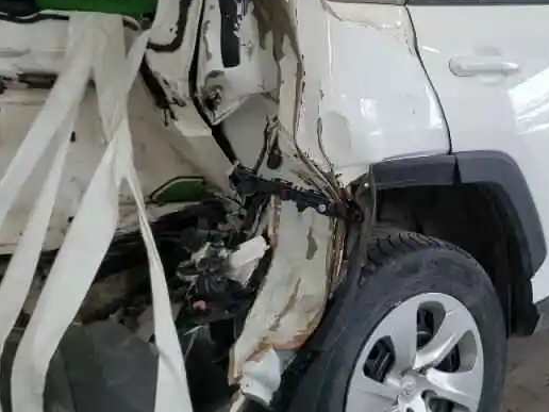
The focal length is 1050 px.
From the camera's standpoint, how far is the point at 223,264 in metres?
2.20

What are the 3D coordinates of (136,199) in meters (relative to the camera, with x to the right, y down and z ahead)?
(-0.29, -0.01, 2.23)

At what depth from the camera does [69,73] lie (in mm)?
2302

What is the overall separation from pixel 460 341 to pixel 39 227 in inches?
39.6

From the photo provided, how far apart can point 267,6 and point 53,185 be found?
595 mm

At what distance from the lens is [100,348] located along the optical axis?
203 cm

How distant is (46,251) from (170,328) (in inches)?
21.1

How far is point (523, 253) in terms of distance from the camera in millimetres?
2583

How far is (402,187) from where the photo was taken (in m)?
2.32

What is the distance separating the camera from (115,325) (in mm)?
2095

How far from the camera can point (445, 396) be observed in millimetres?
2478

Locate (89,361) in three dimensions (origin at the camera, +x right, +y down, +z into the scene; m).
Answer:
(-0.34, 0.29, 2.02)

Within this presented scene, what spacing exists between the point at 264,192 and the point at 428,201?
57 centimetres

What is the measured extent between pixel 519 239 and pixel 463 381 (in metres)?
0.37

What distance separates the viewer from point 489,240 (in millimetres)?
2623

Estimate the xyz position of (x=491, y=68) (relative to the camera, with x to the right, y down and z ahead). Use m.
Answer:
(0.51, -0.32, 2.42)

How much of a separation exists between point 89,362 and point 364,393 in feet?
2.04

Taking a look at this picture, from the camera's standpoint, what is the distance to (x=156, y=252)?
2206mm
